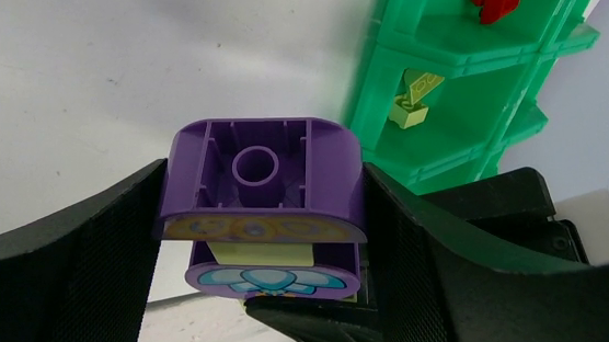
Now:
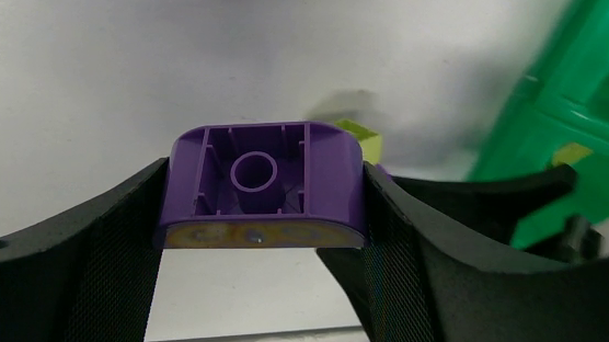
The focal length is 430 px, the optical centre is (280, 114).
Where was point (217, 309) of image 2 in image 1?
hidden
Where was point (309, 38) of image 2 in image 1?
[155, 0]
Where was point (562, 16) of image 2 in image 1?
out of view
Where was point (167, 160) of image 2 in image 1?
on the gripper
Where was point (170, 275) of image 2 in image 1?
hidden
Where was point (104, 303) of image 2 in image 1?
on the gripper
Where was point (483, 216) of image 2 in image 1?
hidden
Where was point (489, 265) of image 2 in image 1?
on the gripper
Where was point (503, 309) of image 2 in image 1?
on the gripper
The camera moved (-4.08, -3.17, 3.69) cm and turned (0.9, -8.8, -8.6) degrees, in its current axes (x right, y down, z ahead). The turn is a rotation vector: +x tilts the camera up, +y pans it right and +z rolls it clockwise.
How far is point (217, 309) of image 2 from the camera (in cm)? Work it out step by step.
Match in image 1: hidden, so can't triangulate
Depth by eye: about 37.2 cm
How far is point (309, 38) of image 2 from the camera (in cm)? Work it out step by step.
Match in image 1: (155, 0)
Lens distortion: small
Corrected for the turn = (155, 0) rotated by (-0.9, 8.8, 8.6) degrees = (241, -2)
Disparity in x = 241 - 309 = -68 px
Pixels from centre = 241 - 280 = -39 px
Depth = (focal length * move right - pixels from centre * move ahead) / disparity = (430 * (-4.08) - (-39) * 3.69) / (-68) = (-1754.4 - (-143.91)) / (-68) = -1610.49 / (-68) = 23.7 cm
